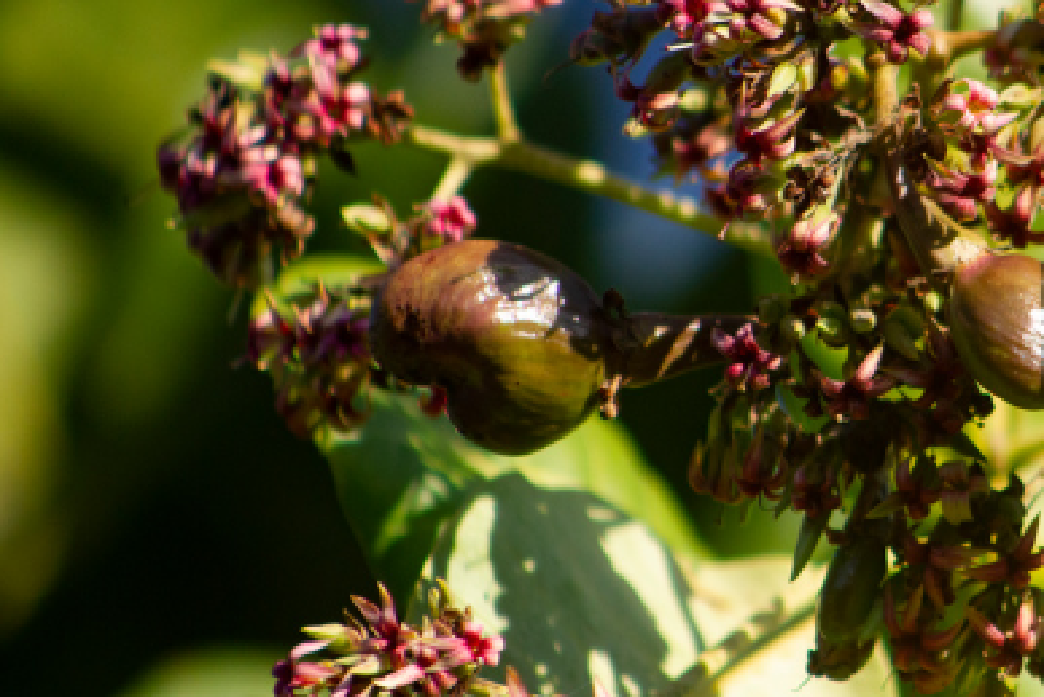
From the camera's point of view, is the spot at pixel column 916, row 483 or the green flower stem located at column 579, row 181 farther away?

The green flower stem located at column 579, row 181.

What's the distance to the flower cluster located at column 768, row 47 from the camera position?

293 mm.

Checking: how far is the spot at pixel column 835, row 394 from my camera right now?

287 mm.

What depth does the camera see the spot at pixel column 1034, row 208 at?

297 mm.

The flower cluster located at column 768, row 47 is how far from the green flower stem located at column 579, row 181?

55 mm.

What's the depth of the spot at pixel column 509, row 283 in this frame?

297 mm.

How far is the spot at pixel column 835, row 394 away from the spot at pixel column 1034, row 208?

33 mm.

